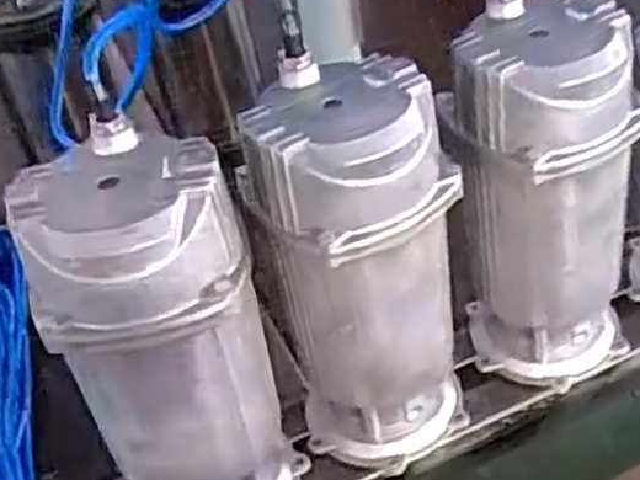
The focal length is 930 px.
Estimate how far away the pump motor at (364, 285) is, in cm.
66.7
